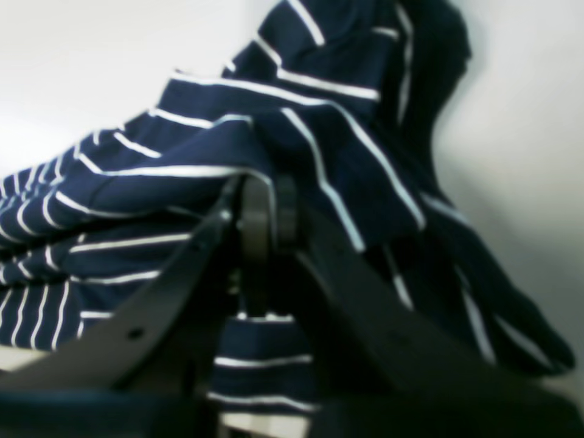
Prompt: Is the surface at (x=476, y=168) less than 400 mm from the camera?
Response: yes

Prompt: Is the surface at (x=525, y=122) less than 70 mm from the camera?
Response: no

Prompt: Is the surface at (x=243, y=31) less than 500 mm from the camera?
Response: yes

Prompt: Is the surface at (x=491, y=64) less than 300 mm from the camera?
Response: yes

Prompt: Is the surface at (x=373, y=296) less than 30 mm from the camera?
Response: no

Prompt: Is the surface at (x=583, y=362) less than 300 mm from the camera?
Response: yes

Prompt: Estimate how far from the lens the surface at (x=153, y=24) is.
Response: 253 mm

